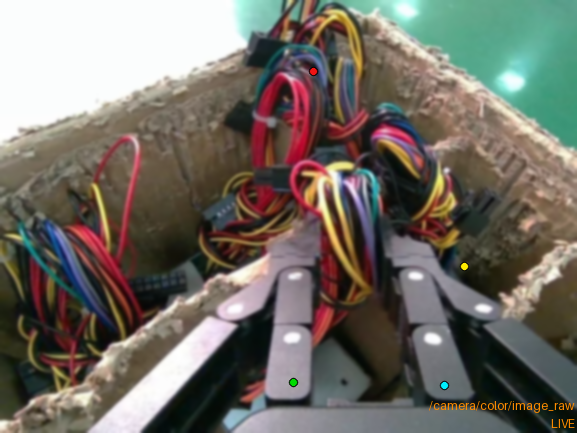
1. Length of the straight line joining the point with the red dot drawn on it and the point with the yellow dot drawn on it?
Approx. 6.3 in.
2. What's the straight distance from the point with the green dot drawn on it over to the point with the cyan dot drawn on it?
Approx. 1.1 in.
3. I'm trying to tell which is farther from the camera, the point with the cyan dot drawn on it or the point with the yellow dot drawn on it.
The point with the yellow dot drawn on it.
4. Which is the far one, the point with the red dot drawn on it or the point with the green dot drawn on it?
The point with the red dot drawn on it.
